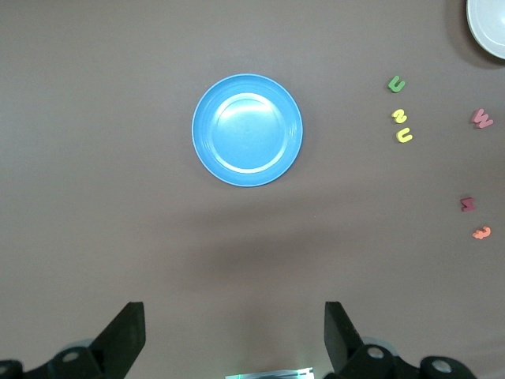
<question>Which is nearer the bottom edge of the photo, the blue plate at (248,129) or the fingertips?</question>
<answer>the fingertips</answer>
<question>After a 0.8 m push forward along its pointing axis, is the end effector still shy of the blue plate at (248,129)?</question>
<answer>no</answer>
